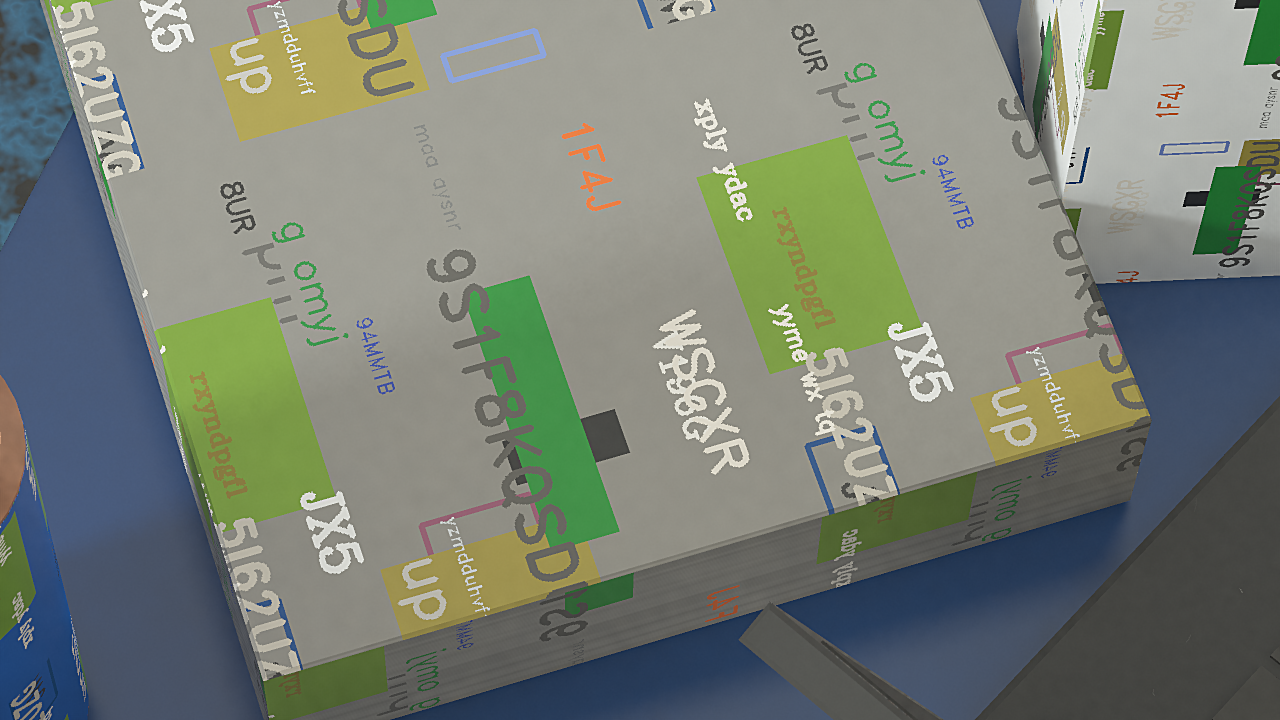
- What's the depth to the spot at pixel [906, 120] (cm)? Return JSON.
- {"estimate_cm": 98}
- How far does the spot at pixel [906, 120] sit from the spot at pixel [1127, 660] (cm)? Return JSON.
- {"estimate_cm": 12}
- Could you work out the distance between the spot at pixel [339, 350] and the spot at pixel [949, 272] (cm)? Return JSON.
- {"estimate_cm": 13}
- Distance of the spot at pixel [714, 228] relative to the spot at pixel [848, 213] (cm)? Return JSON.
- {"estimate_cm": 3}
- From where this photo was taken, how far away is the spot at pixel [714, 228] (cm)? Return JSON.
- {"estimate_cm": 97}
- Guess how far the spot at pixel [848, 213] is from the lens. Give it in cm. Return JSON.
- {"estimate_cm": 97}
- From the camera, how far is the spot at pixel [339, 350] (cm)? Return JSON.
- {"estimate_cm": 95}
